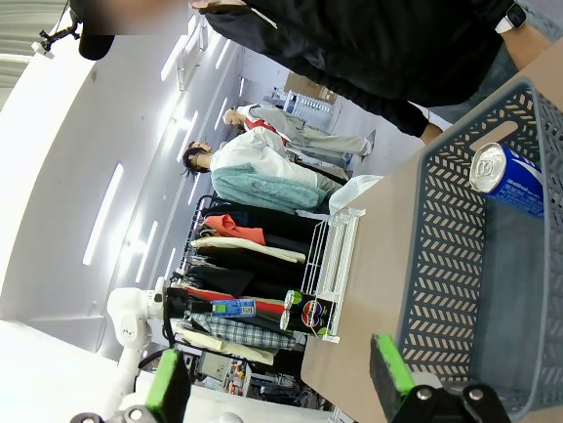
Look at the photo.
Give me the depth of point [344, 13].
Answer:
59.0 cm
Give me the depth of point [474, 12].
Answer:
56.6 cm
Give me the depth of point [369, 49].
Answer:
64.1 cm
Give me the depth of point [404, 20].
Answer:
58.5 cm
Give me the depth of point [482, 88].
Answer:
68.3 cm
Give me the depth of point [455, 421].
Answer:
8.2 cm
